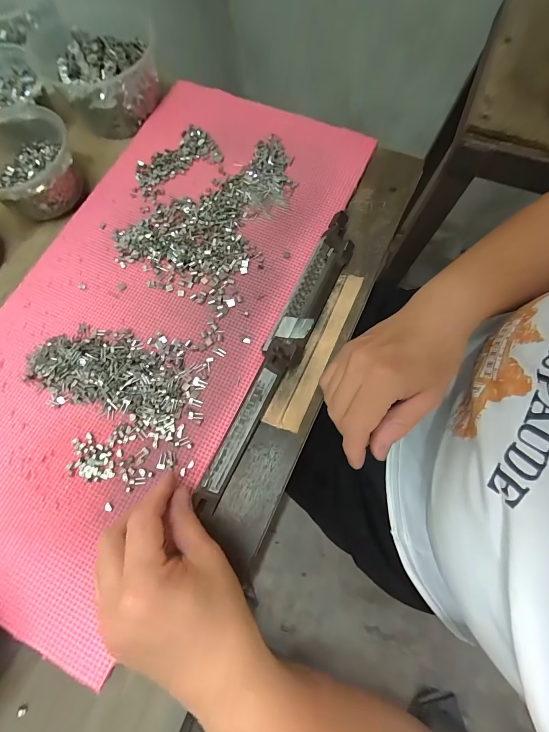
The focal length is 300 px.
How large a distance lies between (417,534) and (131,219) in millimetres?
448

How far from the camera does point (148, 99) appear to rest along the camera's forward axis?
14.31 inches

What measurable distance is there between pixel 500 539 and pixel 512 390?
98 millimetres

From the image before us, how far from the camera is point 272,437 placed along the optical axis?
27.7 centimetres

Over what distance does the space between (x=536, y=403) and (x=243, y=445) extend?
8.40 inches

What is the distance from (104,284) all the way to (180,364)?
124 millimetres

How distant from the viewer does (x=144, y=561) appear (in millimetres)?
169

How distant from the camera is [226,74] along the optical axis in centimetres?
64.1

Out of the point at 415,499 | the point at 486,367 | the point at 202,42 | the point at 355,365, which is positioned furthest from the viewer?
the point at 202,42

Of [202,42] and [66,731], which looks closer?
[66,731]

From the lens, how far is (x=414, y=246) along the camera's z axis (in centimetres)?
52.2

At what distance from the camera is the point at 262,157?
1.137ft

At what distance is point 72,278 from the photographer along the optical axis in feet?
1.03

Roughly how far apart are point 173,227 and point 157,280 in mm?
65

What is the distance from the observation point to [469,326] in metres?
0.22

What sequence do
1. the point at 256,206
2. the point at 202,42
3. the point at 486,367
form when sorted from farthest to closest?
1. the point at 202,42
2. the point at 256,206
3. the point at 486,367

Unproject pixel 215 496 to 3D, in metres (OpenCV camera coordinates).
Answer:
(-0.049, 0.108, 0.252)

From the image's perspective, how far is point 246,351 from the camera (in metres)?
0.29

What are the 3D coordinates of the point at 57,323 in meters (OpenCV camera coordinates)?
(-0.216, -0.042, 0.301)

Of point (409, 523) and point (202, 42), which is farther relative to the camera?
point (202, 42)

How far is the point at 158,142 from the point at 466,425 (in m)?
0.65

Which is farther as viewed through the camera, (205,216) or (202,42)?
(202,42)

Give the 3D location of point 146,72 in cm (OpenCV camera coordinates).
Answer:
(-15.2, -34.9, 36.0)
